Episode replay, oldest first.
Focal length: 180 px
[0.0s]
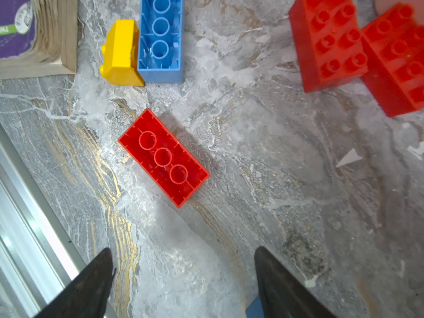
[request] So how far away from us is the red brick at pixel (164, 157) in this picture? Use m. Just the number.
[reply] 0.127
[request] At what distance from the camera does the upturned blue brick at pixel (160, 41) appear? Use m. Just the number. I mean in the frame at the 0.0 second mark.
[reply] 0.124
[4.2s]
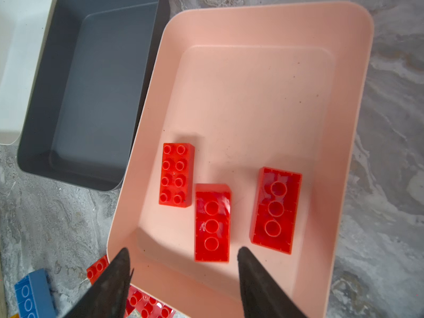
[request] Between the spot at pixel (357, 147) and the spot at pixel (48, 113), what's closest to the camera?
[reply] spot at pixel (357, 147)
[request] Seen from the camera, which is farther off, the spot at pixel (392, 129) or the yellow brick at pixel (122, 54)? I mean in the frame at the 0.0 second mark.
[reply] spot at pixel (392, 129)
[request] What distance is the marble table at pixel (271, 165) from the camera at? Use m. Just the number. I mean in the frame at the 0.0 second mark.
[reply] 0.151
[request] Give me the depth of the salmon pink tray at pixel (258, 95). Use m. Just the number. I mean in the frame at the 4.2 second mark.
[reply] 0.204
